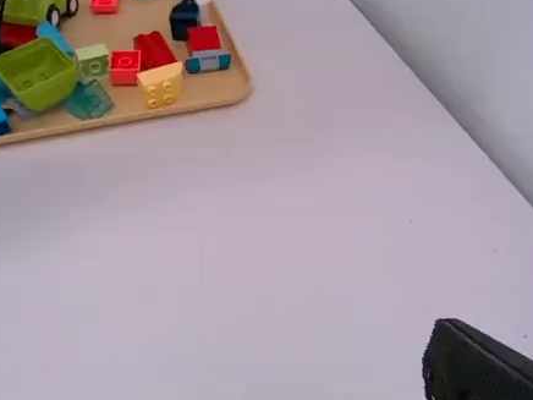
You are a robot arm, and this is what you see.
* **forward TCP travel left to the pale yellow block @ [160, 82]:** 39 centimetres
* **measured fingertip distance to the red block @ [125, 62]:** 44 centimetres
* **left or right from the fingertips to the pale yellow block @ [160, 82]:** left
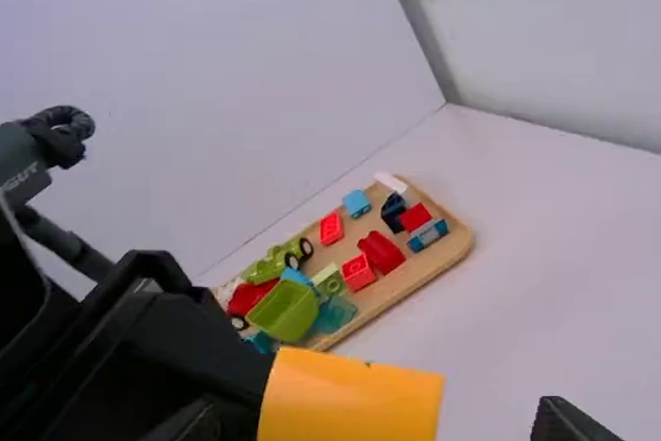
* **forward TCP travel left to the red block @ [359, 275]:** 38 centimetres
* **measured fingertip distance to the green block @ [328, 281]:** 43 centimetres
* **left or right from the fingertips to the red block @ [359, 275]:** left
